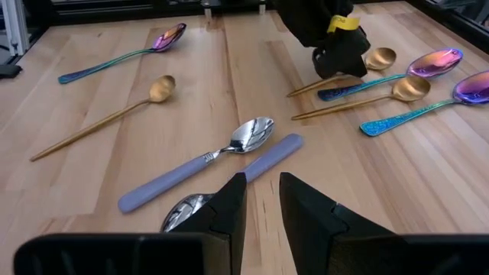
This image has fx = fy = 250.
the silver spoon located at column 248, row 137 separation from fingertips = 5.7 inches.
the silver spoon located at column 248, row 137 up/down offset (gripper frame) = 1.2 inches down.
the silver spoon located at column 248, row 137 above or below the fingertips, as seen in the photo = Above.
